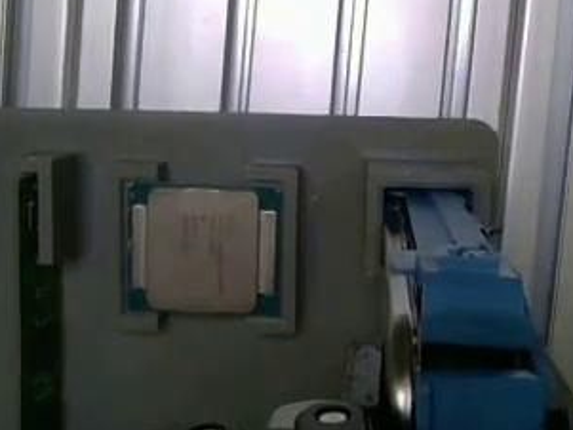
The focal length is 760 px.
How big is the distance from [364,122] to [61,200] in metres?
0.103

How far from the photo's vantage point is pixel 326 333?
27.1 cm

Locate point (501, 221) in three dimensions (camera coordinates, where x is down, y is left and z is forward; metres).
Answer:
(0.003, -0.077, 0.263)

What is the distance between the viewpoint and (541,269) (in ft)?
0.882

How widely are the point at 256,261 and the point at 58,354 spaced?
80 millimetres

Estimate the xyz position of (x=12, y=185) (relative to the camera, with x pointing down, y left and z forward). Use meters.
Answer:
(-0.010, 0.085, 0.248)

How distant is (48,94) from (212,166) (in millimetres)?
64

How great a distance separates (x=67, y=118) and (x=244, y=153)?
6.1 centimetres

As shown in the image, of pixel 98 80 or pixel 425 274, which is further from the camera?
pixel 98 80

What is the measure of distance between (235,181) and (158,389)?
3.13 inches

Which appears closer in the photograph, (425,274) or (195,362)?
(425,274)

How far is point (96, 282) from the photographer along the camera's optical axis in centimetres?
27.3

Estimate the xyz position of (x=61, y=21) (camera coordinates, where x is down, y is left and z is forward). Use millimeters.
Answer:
(-68, 78, 269)

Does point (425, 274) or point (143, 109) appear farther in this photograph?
point (143, 109)

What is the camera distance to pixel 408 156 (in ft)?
0.828

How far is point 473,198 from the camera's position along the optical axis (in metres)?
0.251

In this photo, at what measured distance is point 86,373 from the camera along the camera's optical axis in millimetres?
281

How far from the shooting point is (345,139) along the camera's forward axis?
0.850 feet

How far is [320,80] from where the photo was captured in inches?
10.37

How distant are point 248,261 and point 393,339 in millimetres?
116

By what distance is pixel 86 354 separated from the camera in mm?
279
